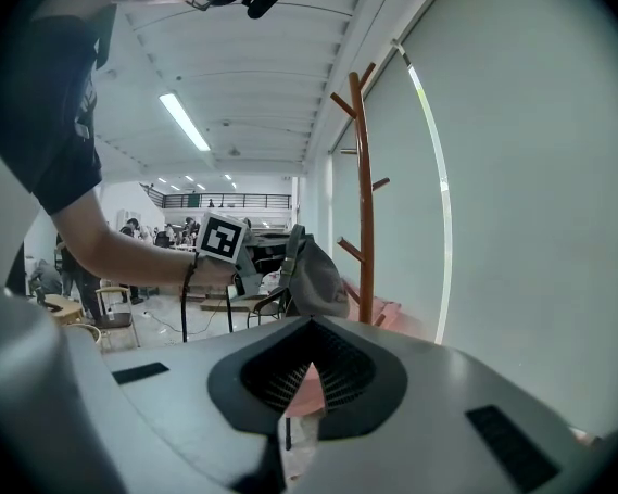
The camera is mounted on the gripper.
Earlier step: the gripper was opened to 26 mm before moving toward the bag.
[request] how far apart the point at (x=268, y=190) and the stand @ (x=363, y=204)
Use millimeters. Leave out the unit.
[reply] 3933
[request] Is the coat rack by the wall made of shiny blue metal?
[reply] No, it's brown and looks wooden.
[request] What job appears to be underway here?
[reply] It looks like a grey bag is being hung on or taken off a coat rack.
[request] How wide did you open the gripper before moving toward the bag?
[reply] 26 mm
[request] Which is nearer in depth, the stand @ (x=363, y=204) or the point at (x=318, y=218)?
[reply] stand @ (x=363, y=204)
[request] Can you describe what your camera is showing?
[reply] A person's arm holds a grey bag beside a brown coat rack in a large white room, with your gripper in the foreground and people in the background.
